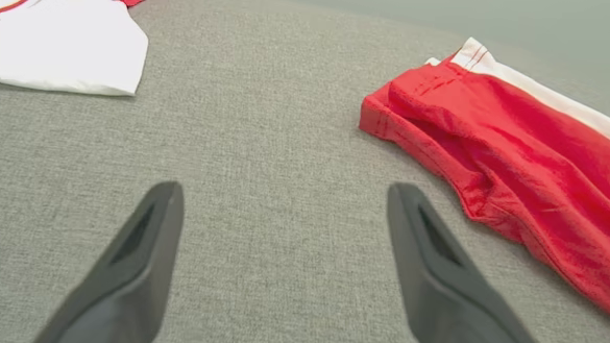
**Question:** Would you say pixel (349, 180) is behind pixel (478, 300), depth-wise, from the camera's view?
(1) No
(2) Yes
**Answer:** 2

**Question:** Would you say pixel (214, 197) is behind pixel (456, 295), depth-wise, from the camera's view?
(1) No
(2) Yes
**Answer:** 2

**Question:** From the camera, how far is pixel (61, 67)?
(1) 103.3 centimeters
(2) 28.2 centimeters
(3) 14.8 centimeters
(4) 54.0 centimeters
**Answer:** 2

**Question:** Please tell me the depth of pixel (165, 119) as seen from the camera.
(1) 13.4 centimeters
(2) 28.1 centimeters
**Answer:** 2

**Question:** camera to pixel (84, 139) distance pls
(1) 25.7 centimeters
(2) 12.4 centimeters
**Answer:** 1

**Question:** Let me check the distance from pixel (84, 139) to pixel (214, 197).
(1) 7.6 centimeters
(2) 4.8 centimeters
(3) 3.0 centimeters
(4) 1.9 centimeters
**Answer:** 1

